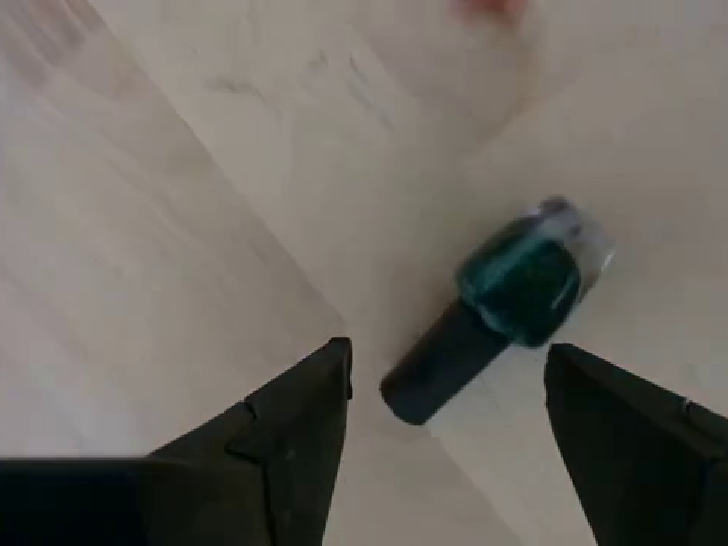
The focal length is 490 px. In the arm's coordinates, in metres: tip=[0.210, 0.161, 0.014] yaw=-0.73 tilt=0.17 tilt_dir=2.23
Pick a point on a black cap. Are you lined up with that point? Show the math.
Black cap: at (460, 343)
Going straight down, the gripper lands at: (445, 347)
Gap right in the picture ≈ 0.003 m
Gap up in the picture ≈ 0.001 m
Picture right, in the arm's axes = (cos(yaw), sin(yaw)) = (cos(-0.73), sin(-0.73)) = (0.745, -0.667)
Picture up, in the arm's axes = (-sin(yaw), cos(yaw)) = (0.667, 0.745)
Move = gap right × picture right + gap up × picture up = 0.003 × (0.745, -0.667) + 0.001 × (0.667, 0.745) = (0.003, -0.001) m
Goal = tip + move = (0.210, 0.161) + (0.003, -0.001) = (0.213, 0.160) m
Distance to move = √(0.003² + (-0.001)²) = 0.003 m
Lined up (within 0.02 m)? 0.003 < 0.02, so yes
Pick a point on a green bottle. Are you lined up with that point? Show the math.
Green bottle: at (527, 275)
Going straight down, the gripper lands at: (445, 347)
Gap right in the picture ≈ 0.017 m
Gap up in the picture ≈ 0.019 m
Picture right, in the arm's axes = (cos(yaw), sin(yaw)) = (cos(-0.73), sin(-0.73)) = (0.745, -0.667)
Picture up, in the arm's axes = (-sin(yaw), cos(yaw)) = (0.667, 0.745)
Move = gap right × picture right + gap up × picture up = 0.017 × (0.745, -0.667) + 0.019 × (0.667, 0.745) = (0.025, 0.003) m
Goal = tip + move = (0.210, 0.161) + (0.025, 0.003) = (0.235, 0.164) m
Distance to move = √(0.025² + 0.003²) = 0.025 m
Lined up (within 0.02 m)? 0.025 ≥ 0.02, so no
